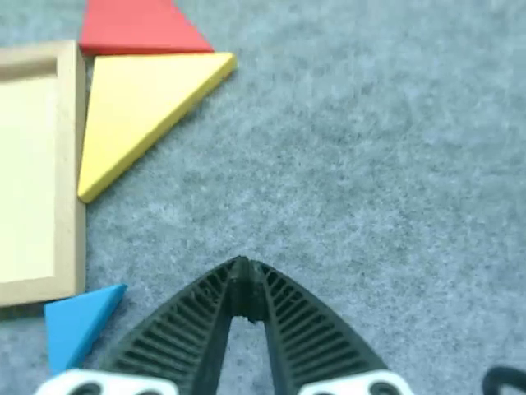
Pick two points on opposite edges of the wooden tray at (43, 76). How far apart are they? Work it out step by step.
True size ≈ 12.1 cm
Edges: (42, 44), (42, 300)
Size in the image = 300 − 44 = 256 px
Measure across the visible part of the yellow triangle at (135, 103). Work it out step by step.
True size ≈ 4.9 cm
Edges: (95, 60), (163, 133)
Size in the image = √((163 − 95)² + (133 − 60)²) = 100 px
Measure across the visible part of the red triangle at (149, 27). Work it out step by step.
True size ≈ 5.5 cm
Edges: (82, 27), (193, 27)
Size in the image = 193 − 82 = 111 px
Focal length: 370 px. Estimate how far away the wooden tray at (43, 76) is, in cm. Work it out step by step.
Distance = focal length × true size / size in the image = 370 × 12.1 / 256 = 17.5 cm
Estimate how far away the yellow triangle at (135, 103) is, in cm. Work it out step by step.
Distance = focal length × true size / size in the image = 370 × 4.9 / 100 = 18.1 cm
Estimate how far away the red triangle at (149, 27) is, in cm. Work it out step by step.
Distance = focal length × true size / size in the image = 370 × 5.5 / 111 = 18.3 cm
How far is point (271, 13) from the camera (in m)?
0.186
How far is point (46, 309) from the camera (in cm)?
15.2
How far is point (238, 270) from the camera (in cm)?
11.4
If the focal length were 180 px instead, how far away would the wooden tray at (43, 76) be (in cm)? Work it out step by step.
Distance = focal length × true size / size in the image = 180 × 12.1 / 256 = 8.5 cm
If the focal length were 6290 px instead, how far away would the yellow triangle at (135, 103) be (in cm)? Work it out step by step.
Distance = focal length × true size / size in the image = 6290 × 4.9 / 100 = 308.2 cm
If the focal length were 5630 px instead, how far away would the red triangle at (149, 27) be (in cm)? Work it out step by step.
Distance = focal length × true size / size in the image = 5630 × 5.5 / 111 = 279.0 cm
